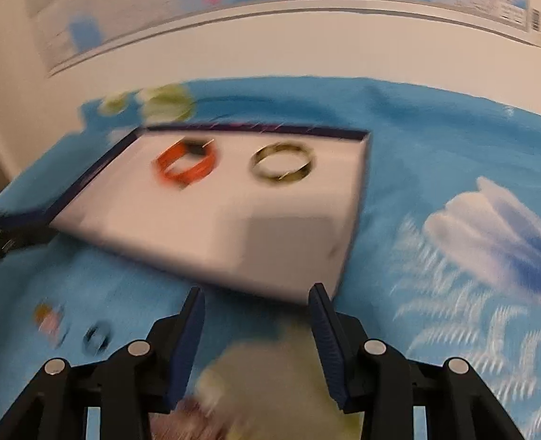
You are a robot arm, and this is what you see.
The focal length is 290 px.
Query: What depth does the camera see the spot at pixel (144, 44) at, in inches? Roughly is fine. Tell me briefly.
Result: The spot at pixel (144, 44) lies at roughly 15 inches from the camera.
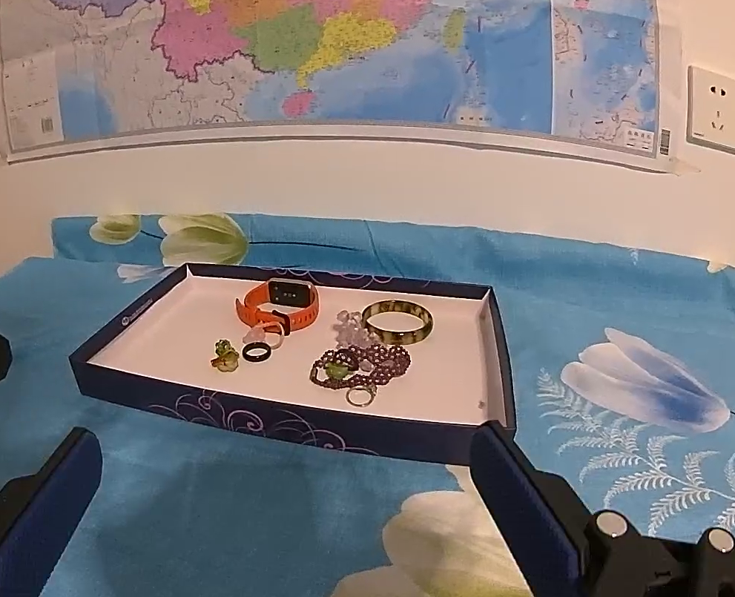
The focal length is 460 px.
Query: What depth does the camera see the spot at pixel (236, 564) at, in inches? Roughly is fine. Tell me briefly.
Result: The spot at pixel (236, 564) lies at roughly 7 inches from the camera.
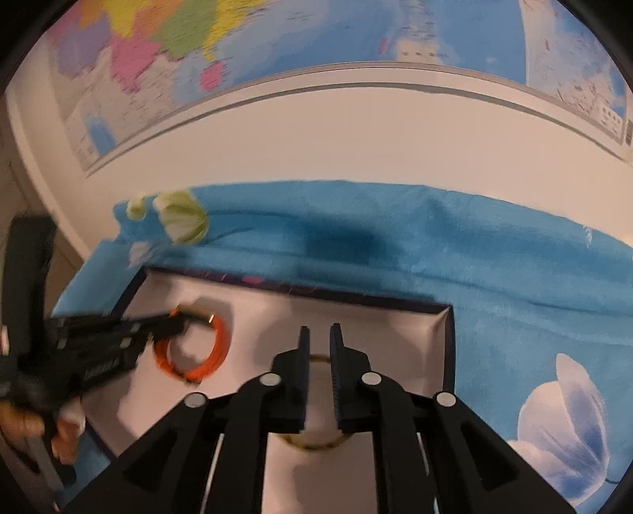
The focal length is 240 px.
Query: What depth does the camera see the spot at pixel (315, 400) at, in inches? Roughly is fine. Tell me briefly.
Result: The spot at pixel (315, 400) lies at roughly 5 inches from the camera.
